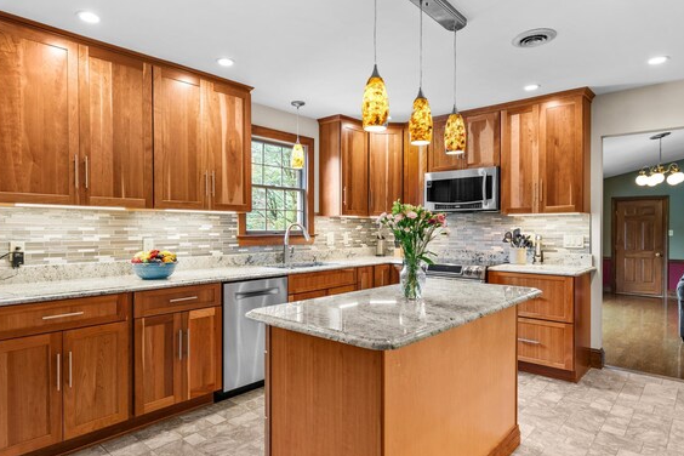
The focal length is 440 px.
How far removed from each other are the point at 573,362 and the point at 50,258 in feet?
13.0

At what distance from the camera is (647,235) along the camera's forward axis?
856 cm

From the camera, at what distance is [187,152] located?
3246 millimetres

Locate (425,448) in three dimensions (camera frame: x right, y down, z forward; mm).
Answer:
(338, 899, 1771)

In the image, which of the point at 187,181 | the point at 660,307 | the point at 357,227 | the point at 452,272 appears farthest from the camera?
the point at 660,307

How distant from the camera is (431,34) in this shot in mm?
2723

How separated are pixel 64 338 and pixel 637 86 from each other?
15.4 feet

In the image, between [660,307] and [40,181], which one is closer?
[40,181]

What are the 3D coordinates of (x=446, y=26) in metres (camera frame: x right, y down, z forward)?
(0.60, -1.16, 2.56)

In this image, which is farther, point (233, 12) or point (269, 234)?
point (269, 234)

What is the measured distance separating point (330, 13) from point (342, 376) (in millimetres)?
1958

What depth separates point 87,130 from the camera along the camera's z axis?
8.90 ft

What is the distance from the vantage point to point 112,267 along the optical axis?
3.08 m

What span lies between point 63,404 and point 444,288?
2.20m

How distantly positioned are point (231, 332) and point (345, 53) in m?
2.14

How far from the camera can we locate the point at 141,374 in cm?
266

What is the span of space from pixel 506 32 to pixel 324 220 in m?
2.72

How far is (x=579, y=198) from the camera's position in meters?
3.87

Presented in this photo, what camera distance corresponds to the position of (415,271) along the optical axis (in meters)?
2.16

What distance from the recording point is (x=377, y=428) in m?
1.53

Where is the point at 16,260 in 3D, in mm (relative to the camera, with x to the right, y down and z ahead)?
(-1992, 197, 2629)

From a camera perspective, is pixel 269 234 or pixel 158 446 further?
pixel 269 234

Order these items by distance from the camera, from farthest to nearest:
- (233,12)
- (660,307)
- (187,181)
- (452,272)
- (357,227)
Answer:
1. (660,307)
2. (357,227)
3. (452,272)
4. (187,181)
5. (233,12)
